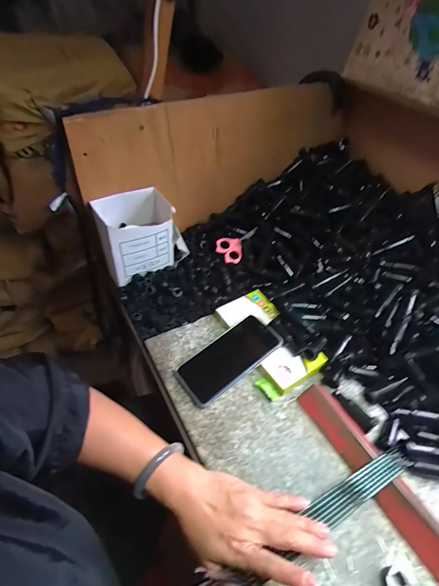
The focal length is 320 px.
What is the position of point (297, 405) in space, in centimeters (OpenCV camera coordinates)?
(11.3, 16.2, 46.4)

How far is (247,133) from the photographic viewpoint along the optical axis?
67.1cm

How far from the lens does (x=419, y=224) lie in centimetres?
59.9

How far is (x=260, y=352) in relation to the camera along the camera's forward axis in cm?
48.7

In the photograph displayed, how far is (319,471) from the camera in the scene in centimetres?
40.4

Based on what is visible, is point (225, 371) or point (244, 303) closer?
point (225, 371)

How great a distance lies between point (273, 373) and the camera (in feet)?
1.562

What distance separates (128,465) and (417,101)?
27.90 inches

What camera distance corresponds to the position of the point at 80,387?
374 mm

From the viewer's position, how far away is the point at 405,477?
1.327ft

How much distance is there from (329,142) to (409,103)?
229 millimetres

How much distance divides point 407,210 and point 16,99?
99.2 centimetres

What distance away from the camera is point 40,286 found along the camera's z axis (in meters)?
1.089

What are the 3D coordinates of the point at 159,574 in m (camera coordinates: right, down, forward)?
(-0.134, 0.627, 0.716)

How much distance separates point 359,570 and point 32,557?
1.041 feet

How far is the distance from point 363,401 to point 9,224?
981mm

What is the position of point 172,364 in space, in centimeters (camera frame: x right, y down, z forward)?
(-7.2, 11.2, 49.9)

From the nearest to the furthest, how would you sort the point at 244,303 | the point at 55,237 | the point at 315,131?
the point at 244,303 < the point at 315,131 < the point at 55,237

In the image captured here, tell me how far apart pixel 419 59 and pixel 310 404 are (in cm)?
56.1

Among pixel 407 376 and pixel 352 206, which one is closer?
pixel 407 376

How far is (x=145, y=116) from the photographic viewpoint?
1.645ft

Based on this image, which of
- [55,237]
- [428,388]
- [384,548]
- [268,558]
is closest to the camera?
[268,558]

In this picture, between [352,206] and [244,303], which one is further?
[352,206]
